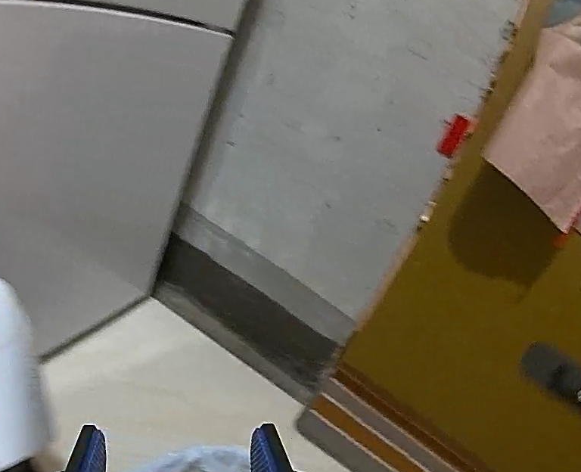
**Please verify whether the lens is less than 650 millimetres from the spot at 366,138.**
no

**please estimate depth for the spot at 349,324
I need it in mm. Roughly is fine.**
944 millimetres

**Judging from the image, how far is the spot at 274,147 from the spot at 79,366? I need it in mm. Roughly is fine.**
556 millimetres

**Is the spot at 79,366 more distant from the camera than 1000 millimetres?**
no

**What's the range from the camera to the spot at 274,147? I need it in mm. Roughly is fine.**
907 millimetres

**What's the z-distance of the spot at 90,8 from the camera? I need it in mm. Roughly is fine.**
461 millimetres

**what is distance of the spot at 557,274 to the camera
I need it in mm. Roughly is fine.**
737 millimetres

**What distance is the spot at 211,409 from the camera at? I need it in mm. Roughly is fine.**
814 millimetres

